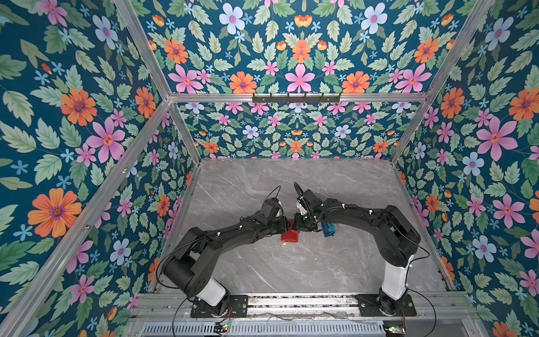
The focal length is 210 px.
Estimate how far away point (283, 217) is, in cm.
81.9
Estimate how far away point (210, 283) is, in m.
0.565
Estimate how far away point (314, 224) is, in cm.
80.6
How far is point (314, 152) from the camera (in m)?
1.232
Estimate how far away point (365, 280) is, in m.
0.820
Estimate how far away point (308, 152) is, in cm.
123.3
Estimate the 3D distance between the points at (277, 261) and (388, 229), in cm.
51.4
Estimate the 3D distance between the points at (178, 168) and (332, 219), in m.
0.857
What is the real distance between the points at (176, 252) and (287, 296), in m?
0.496
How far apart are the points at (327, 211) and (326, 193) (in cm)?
42.1
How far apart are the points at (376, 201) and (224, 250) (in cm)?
81.4
